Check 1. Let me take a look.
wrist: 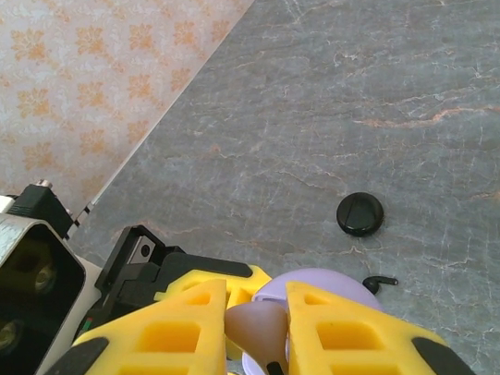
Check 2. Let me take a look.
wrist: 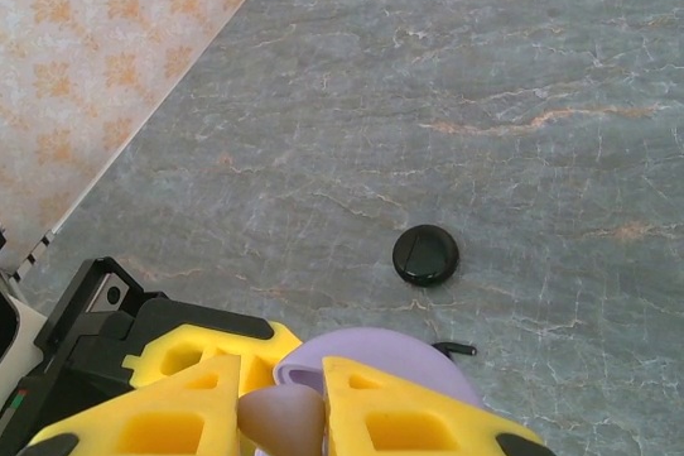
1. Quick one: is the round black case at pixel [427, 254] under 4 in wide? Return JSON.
{"result": true}
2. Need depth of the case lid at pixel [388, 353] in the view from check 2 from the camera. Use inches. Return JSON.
{"result_in": 4.2}
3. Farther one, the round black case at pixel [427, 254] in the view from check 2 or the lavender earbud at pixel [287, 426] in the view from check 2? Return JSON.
{"result": "round black case"}
